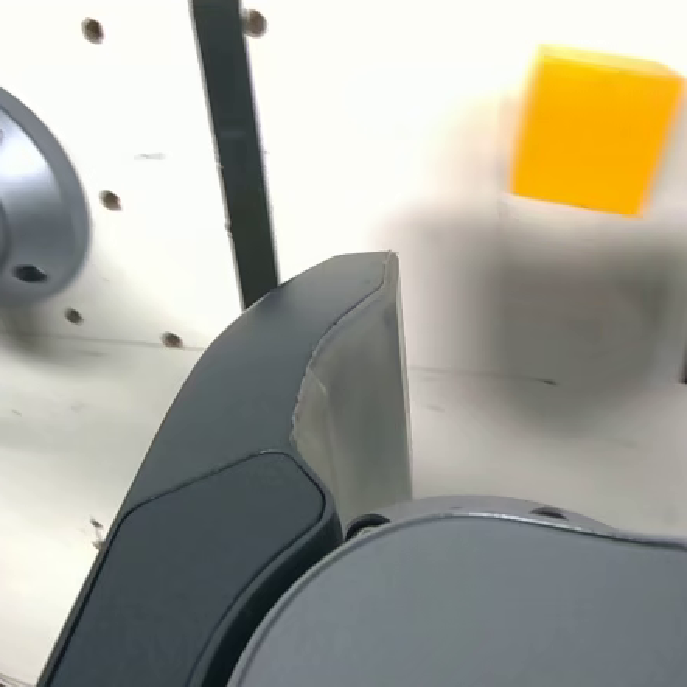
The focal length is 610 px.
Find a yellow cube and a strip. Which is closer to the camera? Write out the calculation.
Yellow cube: at (596, 128), depth ~ 17.1 cm
Strip: at (237, 159), depth ~ 23.9 cm
Depths: 17.1 < 23.9
Closer to the camera: yellow cube
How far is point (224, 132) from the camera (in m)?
0.235
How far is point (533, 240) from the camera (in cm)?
23.3
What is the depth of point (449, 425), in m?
0.284
